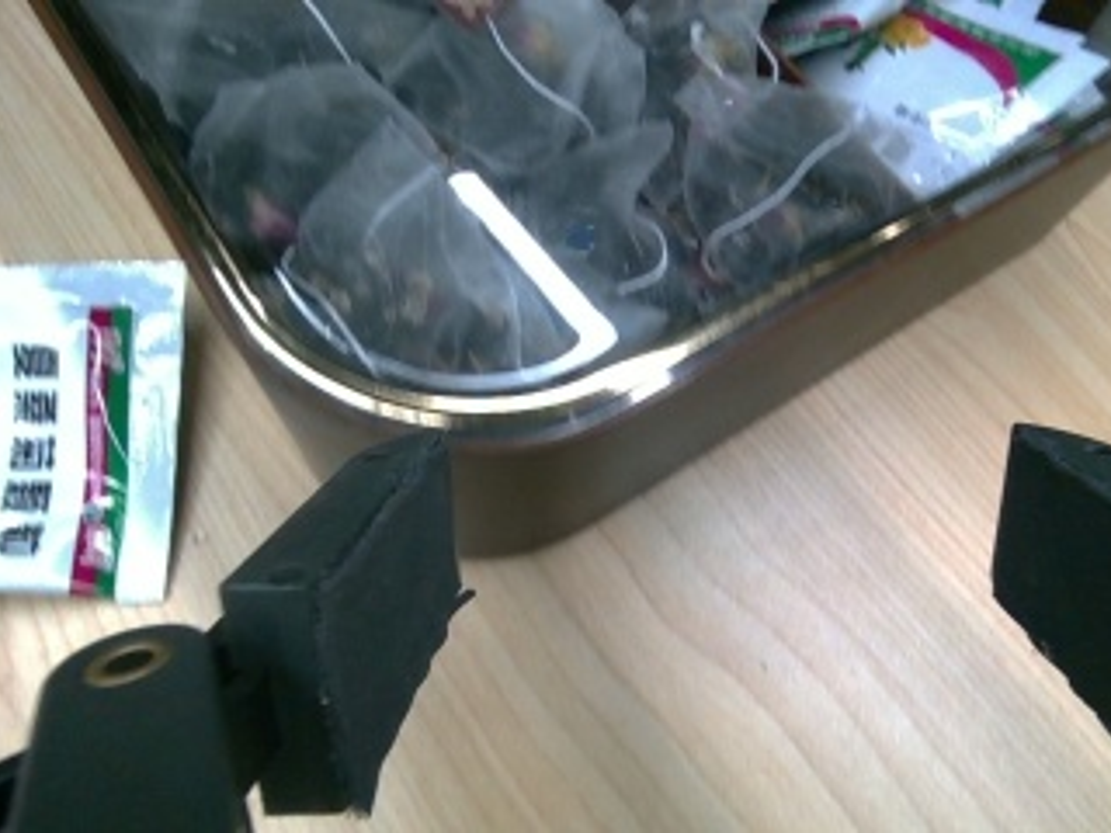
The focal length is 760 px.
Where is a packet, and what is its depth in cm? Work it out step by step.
Location: (53, 338)
Endpoints: (55, 268), (55, 591)
Size in pixels = 591 - 268 = 323 px
True size: about 6.5 cm
Depth = focal length * true size / size in pixels = 760 * 6.5 / 323 = 15.3 cm
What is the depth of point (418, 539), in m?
0.08
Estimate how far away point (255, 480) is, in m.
0.16
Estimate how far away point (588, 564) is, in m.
0.17
